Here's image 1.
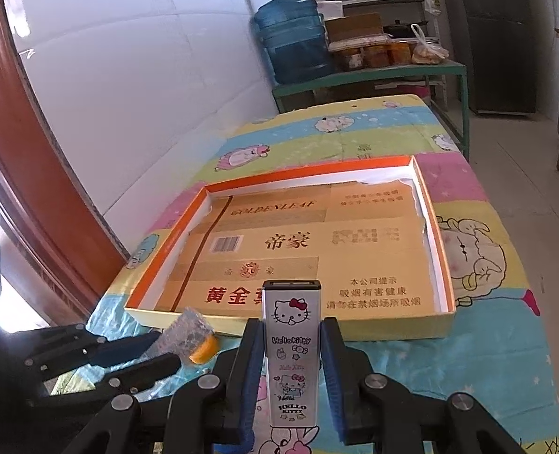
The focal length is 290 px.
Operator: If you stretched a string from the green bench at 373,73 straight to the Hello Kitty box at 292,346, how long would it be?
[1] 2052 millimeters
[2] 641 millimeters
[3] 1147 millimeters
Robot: 3
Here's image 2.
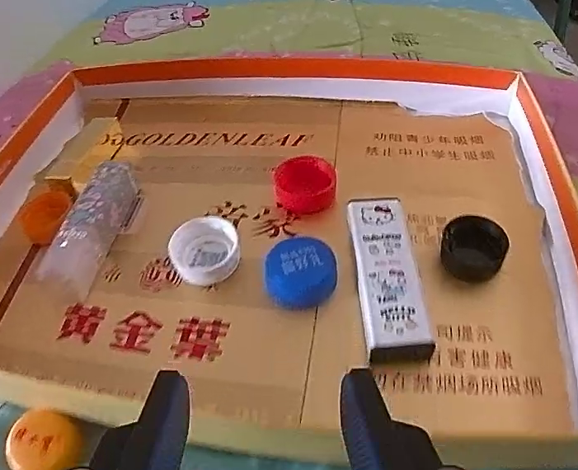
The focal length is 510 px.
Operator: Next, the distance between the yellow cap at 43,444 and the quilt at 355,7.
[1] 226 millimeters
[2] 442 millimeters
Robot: 2
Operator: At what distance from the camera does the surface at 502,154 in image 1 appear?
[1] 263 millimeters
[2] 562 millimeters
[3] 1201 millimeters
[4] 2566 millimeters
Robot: 3
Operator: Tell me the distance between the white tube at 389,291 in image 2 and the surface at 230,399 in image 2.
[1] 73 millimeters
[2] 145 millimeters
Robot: 1
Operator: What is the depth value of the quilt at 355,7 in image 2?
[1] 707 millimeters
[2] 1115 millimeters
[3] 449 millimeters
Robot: 3
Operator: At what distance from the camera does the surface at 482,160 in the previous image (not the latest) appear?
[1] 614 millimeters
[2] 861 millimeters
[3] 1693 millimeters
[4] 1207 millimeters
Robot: 4
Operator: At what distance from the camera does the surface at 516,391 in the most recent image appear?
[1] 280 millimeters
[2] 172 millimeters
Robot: 2
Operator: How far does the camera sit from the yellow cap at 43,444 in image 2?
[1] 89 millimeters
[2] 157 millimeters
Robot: 2
